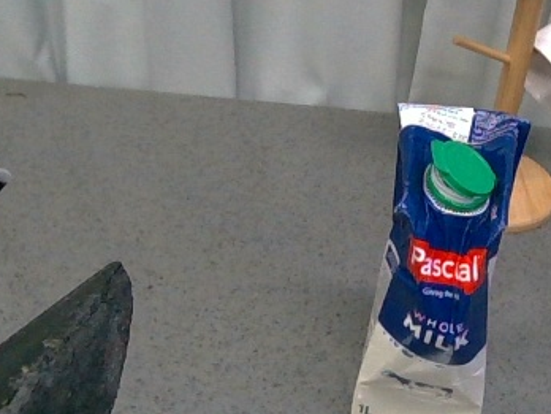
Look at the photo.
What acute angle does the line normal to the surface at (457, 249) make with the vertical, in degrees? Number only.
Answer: 54
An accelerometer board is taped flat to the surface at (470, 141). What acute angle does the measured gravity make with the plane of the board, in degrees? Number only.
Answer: 68
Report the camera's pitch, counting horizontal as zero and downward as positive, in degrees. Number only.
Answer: 37
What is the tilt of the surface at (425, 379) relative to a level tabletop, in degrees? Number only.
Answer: 72
